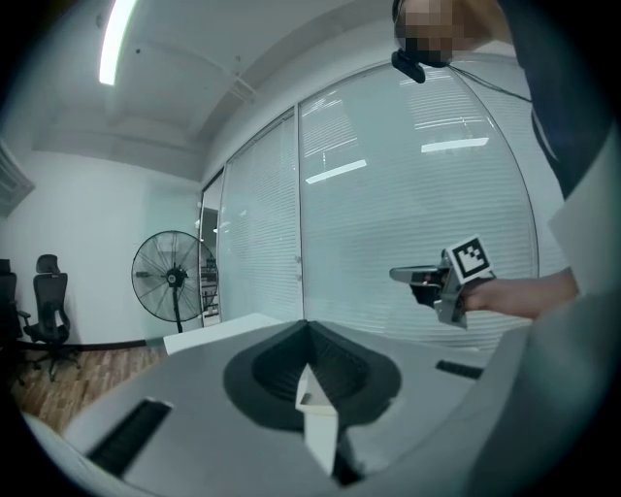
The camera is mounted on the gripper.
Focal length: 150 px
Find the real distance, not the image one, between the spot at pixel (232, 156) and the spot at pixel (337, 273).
1.706 m.
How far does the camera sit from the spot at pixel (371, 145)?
0.600 m.
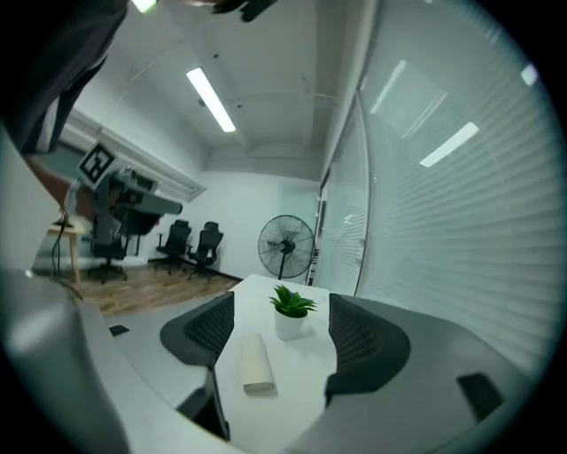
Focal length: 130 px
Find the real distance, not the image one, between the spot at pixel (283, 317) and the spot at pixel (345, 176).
1.178 m.
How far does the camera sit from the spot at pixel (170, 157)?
2.188 m.
